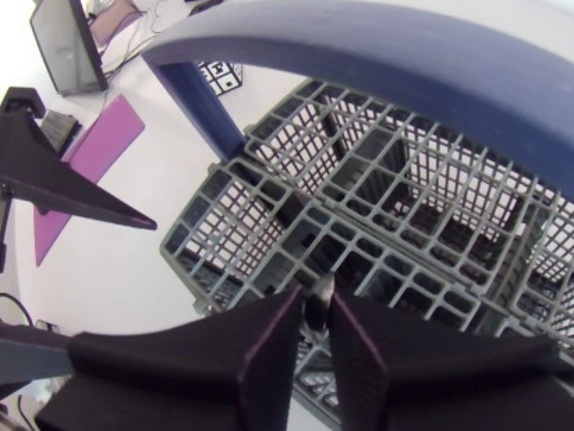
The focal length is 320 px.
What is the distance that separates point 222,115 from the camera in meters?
0.152

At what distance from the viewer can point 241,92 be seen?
42.6cm

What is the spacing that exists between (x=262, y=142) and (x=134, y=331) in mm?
266

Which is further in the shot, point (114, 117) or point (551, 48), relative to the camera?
point (114, 117)

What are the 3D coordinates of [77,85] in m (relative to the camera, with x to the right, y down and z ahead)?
(-0.659, -0.390, 0.763)

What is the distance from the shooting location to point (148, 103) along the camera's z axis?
1.755 ft

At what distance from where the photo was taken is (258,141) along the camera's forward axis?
6.90 inches

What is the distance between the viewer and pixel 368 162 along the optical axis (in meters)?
0.156

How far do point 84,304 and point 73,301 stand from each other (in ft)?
0.120

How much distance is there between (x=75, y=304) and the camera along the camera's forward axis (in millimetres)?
369

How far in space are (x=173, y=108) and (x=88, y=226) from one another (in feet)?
0.776

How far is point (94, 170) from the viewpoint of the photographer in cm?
50.2

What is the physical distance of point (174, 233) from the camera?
0.563ft

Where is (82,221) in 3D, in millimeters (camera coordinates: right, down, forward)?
(-341, 10, 449)

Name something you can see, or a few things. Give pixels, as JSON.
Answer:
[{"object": "blue handle", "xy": [513, 88]}]

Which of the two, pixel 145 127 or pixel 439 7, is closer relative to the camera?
pixel 439 7

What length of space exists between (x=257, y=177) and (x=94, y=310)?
33.0cm

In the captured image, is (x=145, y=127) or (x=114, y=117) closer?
(x=145, y=127)
